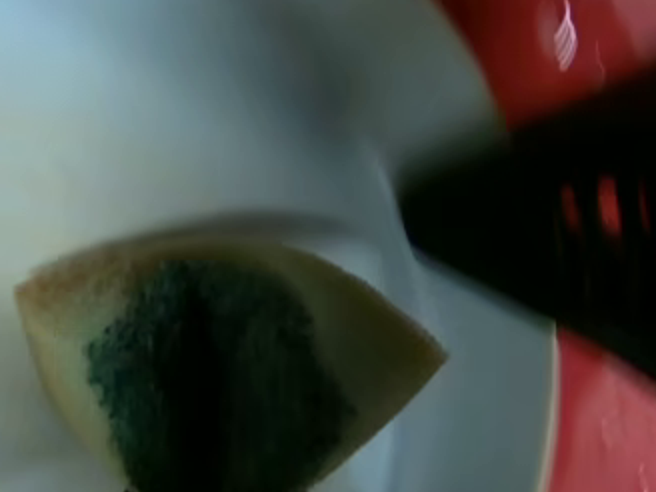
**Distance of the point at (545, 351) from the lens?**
about 5.5 in

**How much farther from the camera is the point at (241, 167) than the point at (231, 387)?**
about 1.0 in

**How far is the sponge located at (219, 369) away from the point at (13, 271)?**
about 1.3 in

